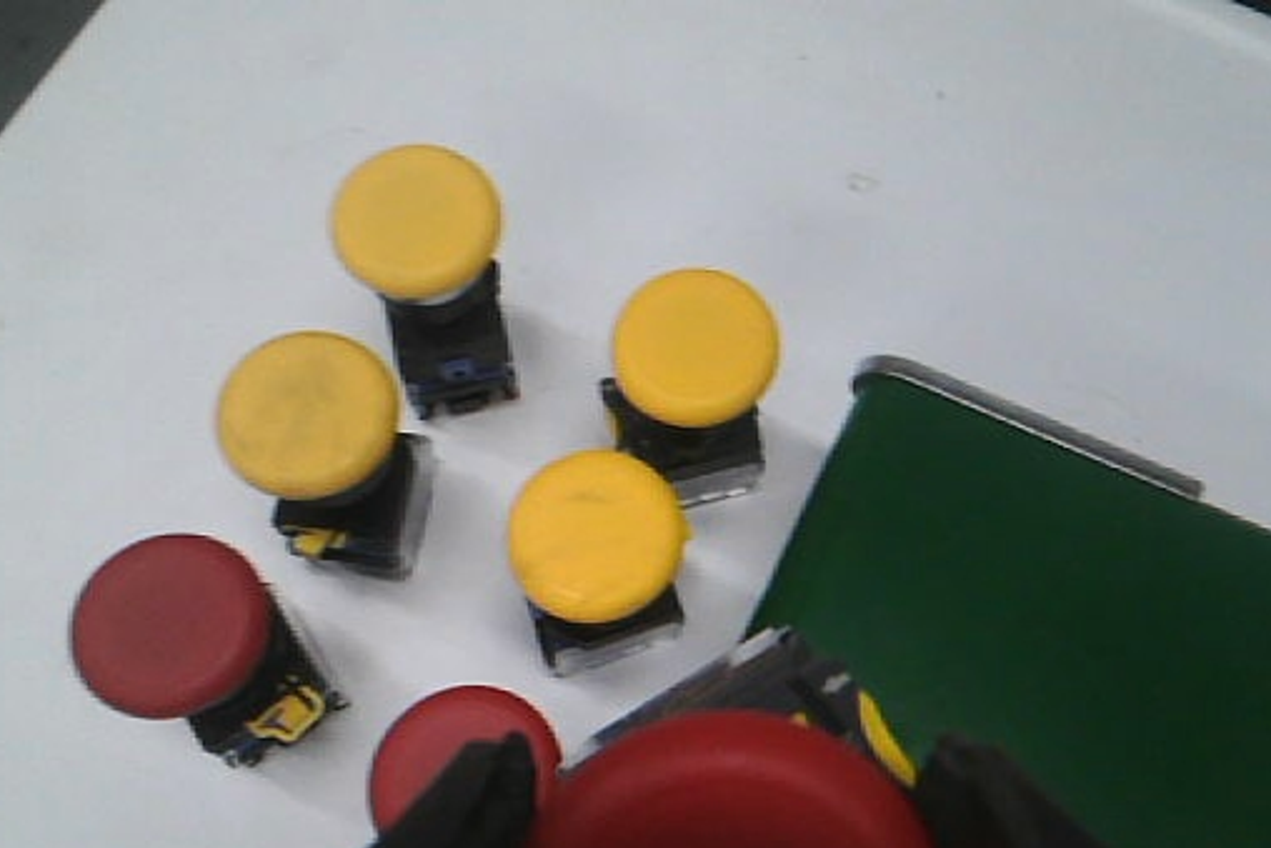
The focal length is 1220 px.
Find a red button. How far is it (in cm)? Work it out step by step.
Location: (171, 619)
Endpoints: (71, 626), (268, 626)
Size in the image = 268 − 71 = 197 px
Real size ≈ 3.8 cm
Depth = focal length × real size ÷ size in the image = 1220 × 3.8 ÷ 197 = 23.5 cm
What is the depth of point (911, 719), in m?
0.26
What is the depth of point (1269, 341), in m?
0.37
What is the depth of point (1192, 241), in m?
0.38
